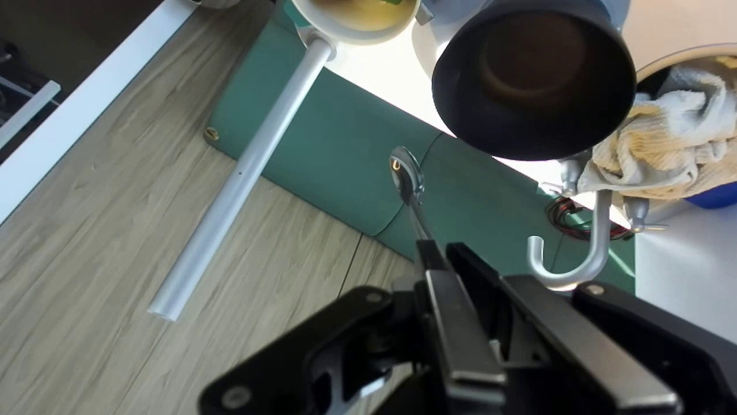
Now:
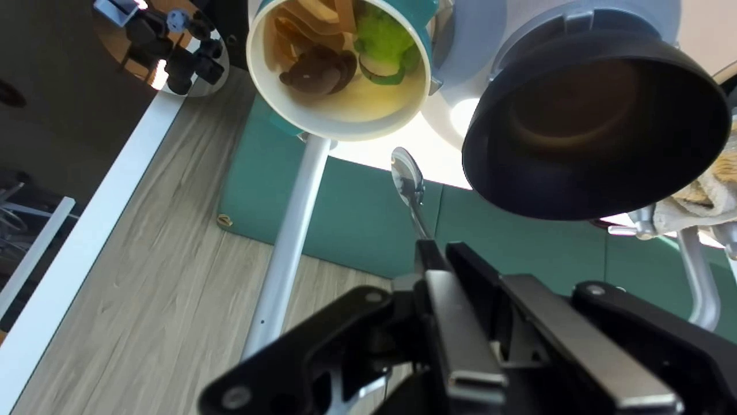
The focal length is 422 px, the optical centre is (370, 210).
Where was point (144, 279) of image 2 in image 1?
[122, 170]
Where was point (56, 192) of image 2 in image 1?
[42, 73]
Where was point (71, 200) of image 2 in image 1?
[57, 86]
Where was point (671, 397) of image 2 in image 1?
on the gripper
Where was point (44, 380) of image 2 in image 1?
[8, 237]
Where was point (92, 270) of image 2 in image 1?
[73, 147]
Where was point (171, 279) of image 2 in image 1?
[149, 176]
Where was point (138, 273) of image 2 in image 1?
[117, 162]
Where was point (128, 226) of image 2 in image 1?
[116, 115]
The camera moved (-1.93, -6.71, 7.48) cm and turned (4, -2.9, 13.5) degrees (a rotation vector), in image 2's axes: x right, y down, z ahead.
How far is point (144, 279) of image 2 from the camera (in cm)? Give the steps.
In image 1: (122, 170)
Lens distortion: small
Corrected for the turn = (122, 170) rotated by (-4, 2.9, -13.5) degrees = (151, 255)
Disparity in y = 255 - 279 = -24 px
Pixels from centre = 255 - 210 = 45 px
Depth = (focal length · move down - pixels from centre · move ahead) / disparity = (422 · (-6.71) - 45 · 7.48) / (-24) = (-2831.62 - 336.6) / (-24) = -3168.22 / (-24) = 132.0 cm
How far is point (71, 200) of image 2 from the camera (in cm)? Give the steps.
In image 1: (57, 86)
Lens distortion: small
Corrected for the turn = (57, 86) rotated by (-4, 2.9, -13.5) degrees = (76, 191)
Disparity in y = 191 - 200 = -9 px, too small to triangulate
Estimated depth ≈ 292.8 cm
